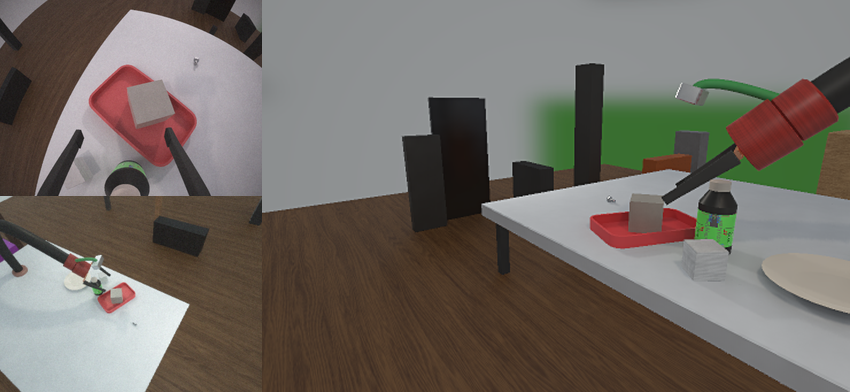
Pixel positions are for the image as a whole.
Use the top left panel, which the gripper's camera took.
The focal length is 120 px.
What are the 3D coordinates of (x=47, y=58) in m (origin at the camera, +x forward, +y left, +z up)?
(1.519, 1.280, 0.620)

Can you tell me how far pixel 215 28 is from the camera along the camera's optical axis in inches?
47.67

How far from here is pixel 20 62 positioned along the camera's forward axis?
156.8 cm

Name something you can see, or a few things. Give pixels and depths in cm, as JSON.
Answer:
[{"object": "cube", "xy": [149, 103], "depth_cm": 17.1}, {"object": "tray", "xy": [123, 120], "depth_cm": 22.0}, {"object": "bolt", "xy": [195, 60], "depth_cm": 26.2}, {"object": "bottle", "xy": [126, 188], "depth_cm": 8.8}]

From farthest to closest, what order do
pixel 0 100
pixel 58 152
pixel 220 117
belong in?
pixel 0 100, pixel 220 117, pixel 58 152

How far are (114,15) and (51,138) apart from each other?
2.271 meters

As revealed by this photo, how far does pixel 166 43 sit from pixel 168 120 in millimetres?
203

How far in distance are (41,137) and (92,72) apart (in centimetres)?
136.1

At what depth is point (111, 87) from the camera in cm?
24.4

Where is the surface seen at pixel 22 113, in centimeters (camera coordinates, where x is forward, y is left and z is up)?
(120.8, 148.7, -18.9)

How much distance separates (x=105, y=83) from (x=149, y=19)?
0.271 meters

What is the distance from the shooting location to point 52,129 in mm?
1135

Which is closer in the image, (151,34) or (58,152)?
(58,152)

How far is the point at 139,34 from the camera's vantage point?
0.308 m

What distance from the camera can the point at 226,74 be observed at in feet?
0.856

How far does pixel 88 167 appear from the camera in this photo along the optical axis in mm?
187

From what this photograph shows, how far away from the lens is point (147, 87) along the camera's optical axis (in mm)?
181

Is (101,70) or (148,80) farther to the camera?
(101,70)
